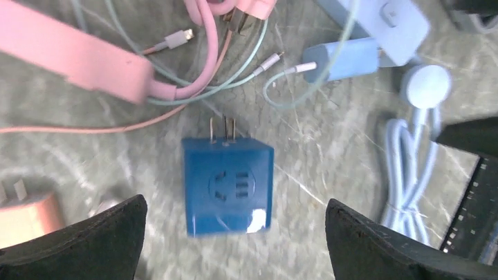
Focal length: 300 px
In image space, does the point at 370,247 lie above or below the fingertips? Below
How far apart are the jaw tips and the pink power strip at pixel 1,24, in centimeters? 15.7 centimeters
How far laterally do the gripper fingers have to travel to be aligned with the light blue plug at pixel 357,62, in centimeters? Right by 8.5 centimeters
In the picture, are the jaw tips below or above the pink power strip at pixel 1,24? Below
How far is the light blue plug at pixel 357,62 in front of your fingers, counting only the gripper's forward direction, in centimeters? 11.8 centimeters
